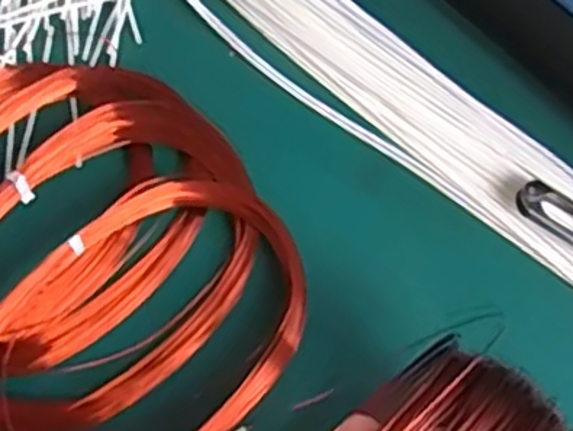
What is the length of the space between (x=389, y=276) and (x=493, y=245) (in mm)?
51

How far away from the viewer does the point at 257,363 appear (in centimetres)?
36.7

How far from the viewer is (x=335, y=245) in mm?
414

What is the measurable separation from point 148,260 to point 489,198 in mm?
164

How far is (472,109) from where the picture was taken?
1.398 ft

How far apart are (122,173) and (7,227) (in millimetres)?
59

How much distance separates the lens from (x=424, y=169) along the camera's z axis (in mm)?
419

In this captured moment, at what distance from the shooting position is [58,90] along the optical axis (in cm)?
40.2

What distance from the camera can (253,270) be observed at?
38.2cm

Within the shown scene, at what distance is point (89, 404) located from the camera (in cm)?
35.0

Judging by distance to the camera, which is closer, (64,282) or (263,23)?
(64,282)

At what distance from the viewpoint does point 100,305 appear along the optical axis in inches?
14.67

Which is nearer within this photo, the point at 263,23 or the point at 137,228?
the point at 137,228

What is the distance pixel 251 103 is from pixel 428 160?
0.091 metres

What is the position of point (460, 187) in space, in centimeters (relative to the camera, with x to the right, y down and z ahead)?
(8.3, -1.3, 41.4)

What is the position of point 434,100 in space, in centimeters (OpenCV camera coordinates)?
(7.3, -5.7, 42.7)

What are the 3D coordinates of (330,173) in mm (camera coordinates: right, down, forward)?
(21, -21, 422)

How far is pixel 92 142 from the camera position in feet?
1.274

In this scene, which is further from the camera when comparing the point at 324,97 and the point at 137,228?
the point at 324,97

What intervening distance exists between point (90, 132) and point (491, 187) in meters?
0.191

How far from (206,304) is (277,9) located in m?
0.158
